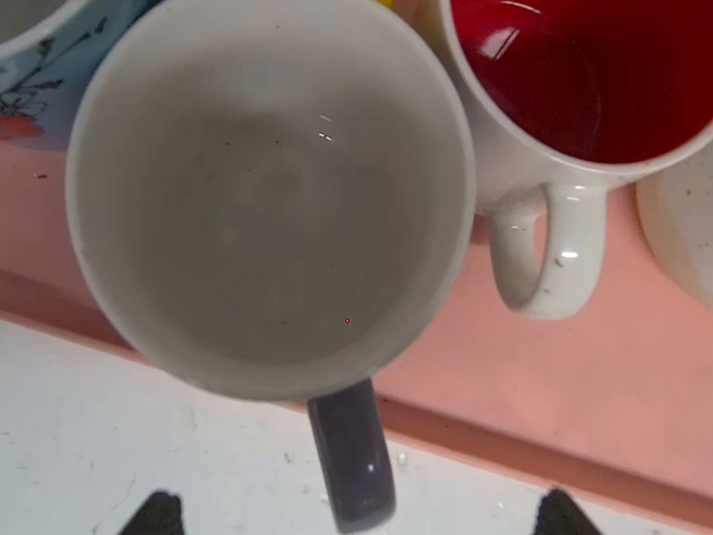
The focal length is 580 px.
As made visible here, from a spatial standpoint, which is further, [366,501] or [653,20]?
[653,20]

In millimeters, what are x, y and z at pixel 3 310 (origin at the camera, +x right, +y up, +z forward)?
(-113, -12, 191)

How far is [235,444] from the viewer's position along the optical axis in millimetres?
205

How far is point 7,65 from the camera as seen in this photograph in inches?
4.12

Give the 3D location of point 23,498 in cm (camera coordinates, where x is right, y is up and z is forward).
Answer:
(-10.6, -6.7, 19.7)

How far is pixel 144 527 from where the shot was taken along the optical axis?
0.089 metres

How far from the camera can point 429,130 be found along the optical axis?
138 mm

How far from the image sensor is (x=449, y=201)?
0.133m

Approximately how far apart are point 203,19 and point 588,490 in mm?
181

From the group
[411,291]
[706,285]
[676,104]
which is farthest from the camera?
[706,285]

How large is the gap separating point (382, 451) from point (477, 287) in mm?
92

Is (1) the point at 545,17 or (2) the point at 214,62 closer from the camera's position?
(2) the point at 214,62

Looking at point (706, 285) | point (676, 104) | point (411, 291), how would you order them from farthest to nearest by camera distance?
point (706, 285) → point (676, 104) → point (411, 291)

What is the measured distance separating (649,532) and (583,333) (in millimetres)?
67

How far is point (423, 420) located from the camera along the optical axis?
8.19 inches

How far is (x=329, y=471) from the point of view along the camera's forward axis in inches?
5.32

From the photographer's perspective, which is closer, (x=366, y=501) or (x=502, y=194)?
(x=366, y=501)

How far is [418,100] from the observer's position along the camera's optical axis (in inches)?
5.43

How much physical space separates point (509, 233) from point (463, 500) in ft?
0.287

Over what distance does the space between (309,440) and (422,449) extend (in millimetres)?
38

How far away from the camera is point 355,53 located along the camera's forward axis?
0.143 metres

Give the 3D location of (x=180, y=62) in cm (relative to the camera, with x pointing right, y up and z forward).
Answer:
(-4.3, 4.7, 13.9)

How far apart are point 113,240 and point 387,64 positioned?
0.074 metres
